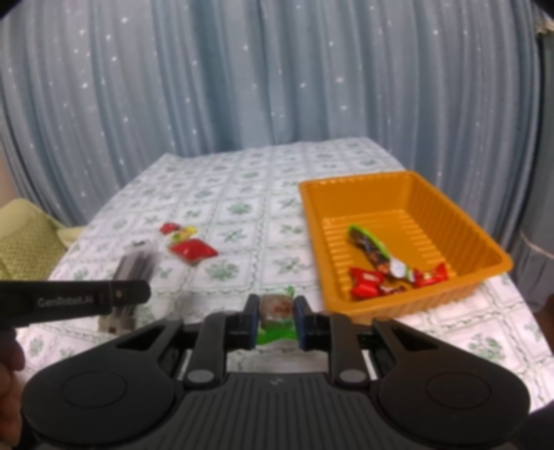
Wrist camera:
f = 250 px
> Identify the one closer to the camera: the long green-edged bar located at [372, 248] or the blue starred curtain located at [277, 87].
long green-edged bar
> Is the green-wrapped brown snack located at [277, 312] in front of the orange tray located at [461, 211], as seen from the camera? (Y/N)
Y
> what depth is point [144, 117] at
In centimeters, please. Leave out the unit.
82.4
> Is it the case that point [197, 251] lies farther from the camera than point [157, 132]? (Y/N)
N
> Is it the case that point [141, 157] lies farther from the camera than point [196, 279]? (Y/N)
Y
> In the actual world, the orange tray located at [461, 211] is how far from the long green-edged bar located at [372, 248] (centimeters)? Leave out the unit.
13.5
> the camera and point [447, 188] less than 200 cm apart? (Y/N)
Y
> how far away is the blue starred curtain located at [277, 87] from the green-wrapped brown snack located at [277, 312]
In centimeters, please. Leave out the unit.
84.1
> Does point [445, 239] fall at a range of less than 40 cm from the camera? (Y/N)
Y
